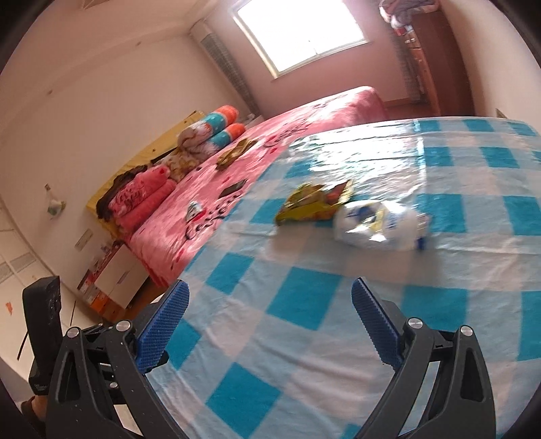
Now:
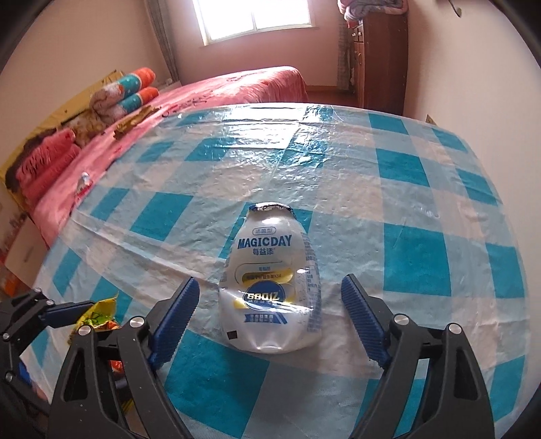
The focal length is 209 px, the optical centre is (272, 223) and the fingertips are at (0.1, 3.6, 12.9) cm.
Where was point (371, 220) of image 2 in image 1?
[495, 195]
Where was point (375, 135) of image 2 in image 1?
[475, 136]
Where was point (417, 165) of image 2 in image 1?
[508, 154]
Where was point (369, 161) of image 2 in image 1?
[479, 157]
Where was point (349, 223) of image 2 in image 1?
[484, 198]
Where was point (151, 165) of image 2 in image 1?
[306, 178]
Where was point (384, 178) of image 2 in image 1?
[492, 167]
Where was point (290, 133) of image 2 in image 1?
[417, 143]
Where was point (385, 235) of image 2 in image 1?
[505, 202]
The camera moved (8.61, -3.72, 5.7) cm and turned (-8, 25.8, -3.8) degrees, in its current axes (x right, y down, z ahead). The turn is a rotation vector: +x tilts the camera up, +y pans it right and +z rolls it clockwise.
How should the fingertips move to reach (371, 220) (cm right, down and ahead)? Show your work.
Match in image 1: (495, 195)
Lens distortion: too large to triangulate
Estimated depth: about 14.8 cm
Right of the camera: about 7.6 cm
Down from the camera: about -0.2 cm
From the fingertips = (right, down, depth) - fingertips = (7.6, -0.2, 14.8) - (0.1, 3.6, 12.9) = (7.5, -3.8, 1.9) cm
Would closing now pinch that exact spot? no
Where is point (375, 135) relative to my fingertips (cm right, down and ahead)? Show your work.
Match in image 1: (475, 136)
Lens distortion: too large to triangulate
Estimated depth: about 22.7 cm
Right of the camera: about 13.2 cm
Down from the camera: about -11.4 cm
From the fingertips = (right, down, depth) - fingertips = (13.2, -11.4, 22.7) - (0.1, 3.6, 12.9) = (13.1, -15.0, 9.8) cm
Would closing now pinch that exact spot? no
